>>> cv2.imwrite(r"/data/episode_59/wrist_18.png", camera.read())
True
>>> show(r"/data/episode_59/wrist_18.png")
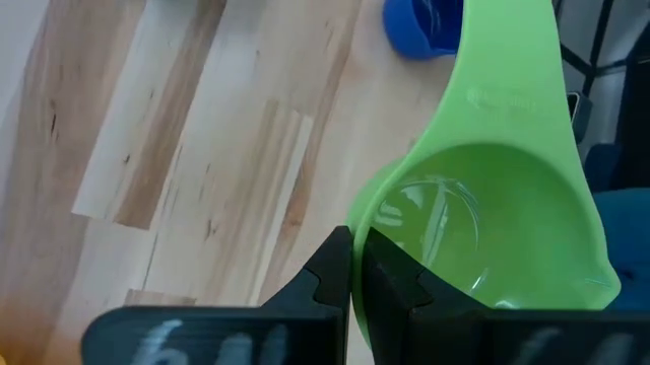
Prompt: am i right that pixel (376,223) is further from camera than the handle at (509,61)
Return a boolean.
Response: true

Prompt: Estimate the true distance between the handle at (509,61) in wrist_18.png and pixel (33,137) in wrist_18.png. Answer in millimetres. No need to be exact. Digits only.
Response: 243

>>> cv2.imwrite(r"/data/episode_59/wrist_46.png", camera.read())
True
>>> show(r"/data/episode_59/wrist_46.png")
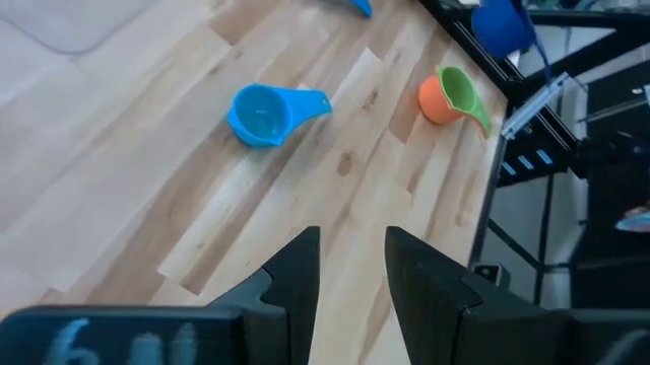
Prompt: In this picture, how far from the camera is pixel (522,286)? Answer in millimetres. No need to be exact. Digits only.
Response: 1939

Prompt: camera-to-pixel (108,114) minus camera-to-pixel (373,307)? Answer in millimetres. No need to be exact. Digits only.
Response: -92

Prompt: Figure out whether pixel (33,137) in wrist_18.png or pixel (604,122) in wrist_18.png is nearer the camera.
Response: pixel (33,137) in wrist_18.png

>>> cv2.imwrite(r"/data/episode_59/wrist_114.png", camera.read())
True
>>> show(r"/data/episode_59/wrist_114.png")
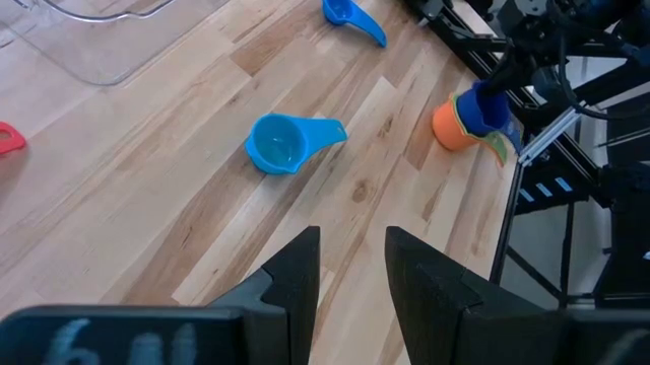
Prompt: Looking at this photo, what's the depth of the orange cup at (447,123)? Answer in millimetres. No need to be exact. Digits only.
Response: 514

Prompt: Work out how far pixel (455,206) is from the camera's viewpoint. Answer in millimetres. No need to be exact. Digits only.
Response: 515

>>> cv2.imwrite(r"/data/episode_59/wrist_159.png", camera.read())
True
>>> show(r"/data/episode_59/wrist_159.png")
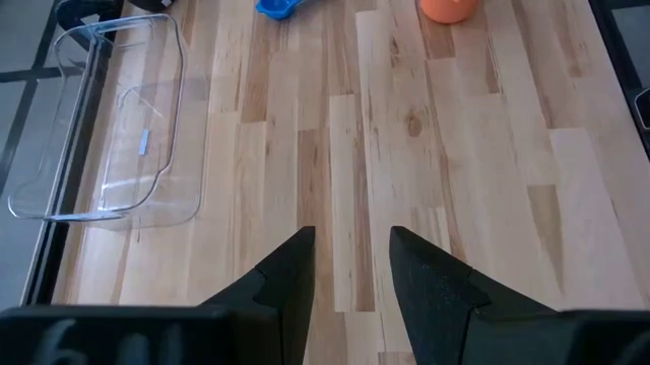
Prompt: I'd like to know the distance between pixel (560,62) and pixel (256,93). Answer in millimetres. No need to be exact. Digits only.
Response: 412

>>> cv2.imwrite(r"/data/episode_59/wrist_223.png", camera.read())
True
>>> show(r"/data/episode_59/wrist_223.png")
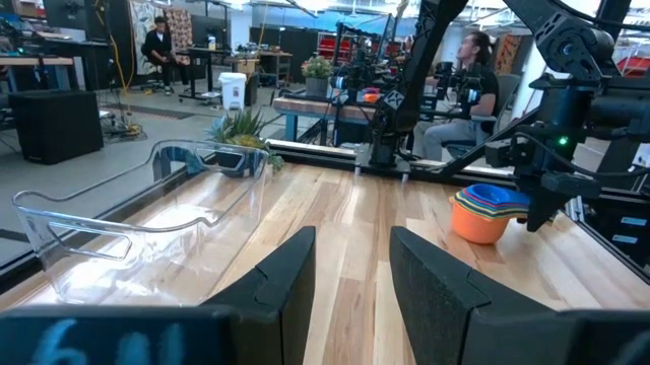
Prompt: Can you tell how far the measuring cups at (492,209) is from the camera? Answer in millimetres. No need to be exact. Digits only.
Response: 481

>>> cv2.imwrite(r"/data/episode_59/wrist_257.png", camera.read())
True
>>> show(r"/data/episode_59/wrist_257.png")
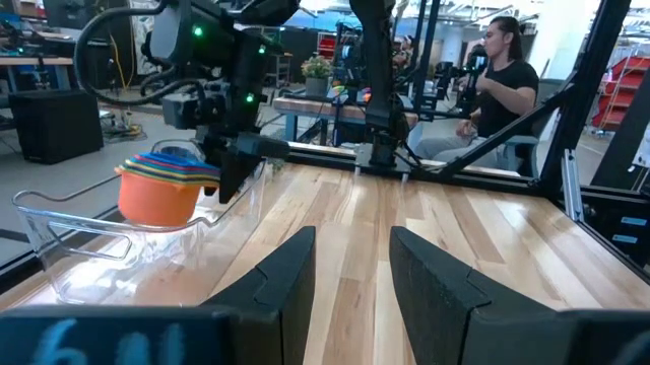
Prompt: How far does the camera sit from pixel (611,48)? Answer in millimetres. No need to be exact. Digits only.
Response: 600

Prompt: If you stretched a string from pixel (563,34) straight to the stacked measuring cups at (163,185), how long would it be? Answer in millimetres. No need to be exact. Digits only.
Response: 4113

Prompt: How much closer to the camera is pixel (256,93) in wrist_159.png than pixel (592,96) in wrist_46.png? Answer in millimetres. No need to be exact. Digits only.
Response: 2591

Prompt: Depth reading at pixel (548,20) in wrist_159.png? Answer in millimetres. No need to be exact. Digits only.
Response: 448

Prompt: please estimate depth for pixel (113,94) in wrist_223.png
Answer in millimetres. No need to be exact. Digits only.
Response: 3989

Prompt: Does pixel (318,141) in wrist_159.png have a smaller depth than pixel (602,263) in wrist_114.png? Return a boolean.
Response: true

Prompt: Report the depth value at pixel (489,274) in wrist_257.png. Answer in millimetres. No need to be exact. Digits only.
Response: 427

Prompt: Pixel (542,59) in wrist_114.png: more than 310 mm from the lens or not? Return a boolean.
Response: true

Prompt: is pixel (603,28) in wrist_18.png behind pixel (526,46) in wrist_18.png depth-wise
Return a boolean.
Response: true

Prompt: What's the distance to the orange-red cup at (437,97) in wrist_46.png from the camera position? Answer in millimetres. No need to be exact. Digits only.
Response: 503

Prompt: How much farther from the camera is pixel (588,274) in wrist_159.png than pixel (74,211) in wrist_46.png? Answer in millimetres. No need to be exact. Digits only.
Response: 65

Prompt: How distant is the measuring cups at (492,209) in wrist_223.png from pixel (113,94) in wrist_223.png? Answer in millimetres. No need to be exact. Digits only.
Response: 4663

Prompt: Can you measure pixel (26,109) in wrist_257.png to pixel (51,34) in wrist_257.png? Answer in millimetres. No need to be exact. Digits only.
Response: 1019

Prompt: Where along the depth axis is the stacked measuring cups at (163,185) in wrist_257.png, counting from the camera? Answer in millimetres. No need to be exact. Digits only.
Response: 341

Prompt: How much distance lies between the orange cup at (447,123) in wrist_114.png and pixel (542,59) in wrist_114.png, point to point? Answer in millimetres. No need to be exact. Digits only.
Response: 146

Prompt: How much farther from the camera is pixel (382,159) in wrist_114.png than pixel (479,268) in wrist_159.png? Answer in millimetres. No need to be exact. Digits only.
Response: 113

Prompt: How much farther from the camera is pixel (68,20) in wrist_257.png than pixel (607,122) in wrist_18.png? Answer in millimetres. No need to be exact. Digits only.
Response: 1527

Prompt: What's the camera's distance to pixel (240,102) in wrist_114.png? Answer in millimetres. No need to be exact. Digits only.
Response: 390

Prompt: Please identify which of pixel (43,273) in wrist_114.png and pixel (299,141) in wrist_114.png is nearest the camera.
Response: pixel (43,273) in wrist_114.png

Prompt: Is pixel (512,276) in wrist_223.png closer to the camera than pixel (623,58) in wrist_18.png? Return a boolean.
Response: true

